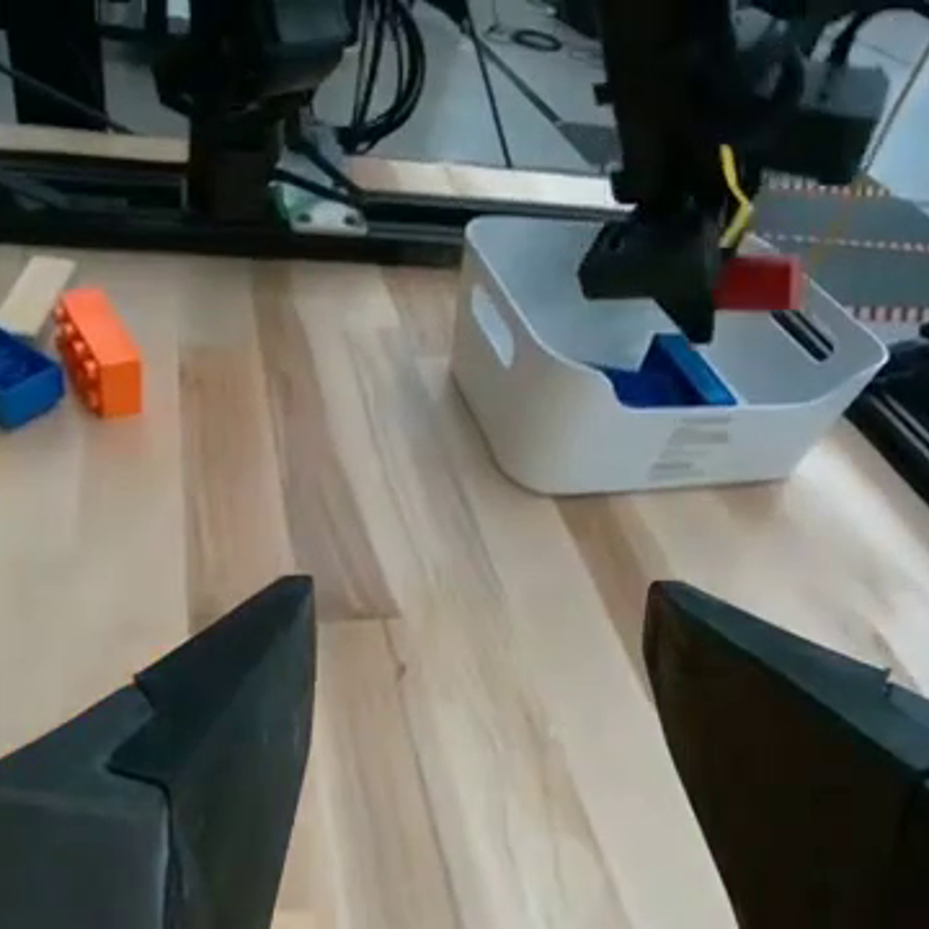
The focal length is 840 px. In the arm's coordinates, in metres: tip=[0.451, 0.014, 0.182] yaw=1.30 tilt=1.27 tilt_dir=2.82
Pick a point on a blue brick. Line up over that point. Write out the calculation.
Blue brick: pixel (16, 372)
Spot straight below the gripper: below the picture
Error right in the picture ≈ -0.168 m
Error up in the picture ≈ 0.252 m
Picture right, in the arm's axes = (cos(yaw), sin(yaw)) = (cos(1.30), sin(1.30)) = (0.267, 0.964)
Picture up, in the arm's axes = (-sin(yaw), cos(yaw)) = (-0.964, 0.267)
Move = error right * picture right + error up * picture up = -0.168 * (0.267, 0.964) + 0.252 * (-0.964, 0.267) = (-0.288, -0.095) m
Goal = tip + move = (0.451, 0.014) + (-0.288, -0.095) = (0.163, -0.081) m
Length of the move = sqrt((-0.288)^2 + (-0.095)^2) = 0.303 m
Lined up before moving (within 0.02 m)? 0.303 >= 0.02, so no
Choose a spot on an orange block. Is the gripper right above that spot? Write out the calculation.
Orange block: pixel (96, 344)
Spot straight below the gripper: below the picture
Error right in the picture ≈ -0.135 m
Error up in the picture ≈ 0.267 m
Picture right, in the arm's axes = (cos(yaw), sin(yaw)) = (cos(1.30), sin(1.30)) = (0.267, 0.964)
Picture up, in the arm's axes = (-sin(yaw), cos(yaw)) = (-0.964, 0.267)
Move = error right * picture right + error up * picture up = -0.135 * (0.267, 0.964) + 0.267 * (-0.964, 0.267) = (-0.293, -0.059) m
Goal = tip + move = (0.451, 0.014) + (-0.293, -0.059) = (0.158, -0.045) m
Length of the move = sqrt((-0.293)^2 + (-0.059)^2) = 0.299 m
Lined up (within 0.02 m)? 0.299 >= 0.02, so no
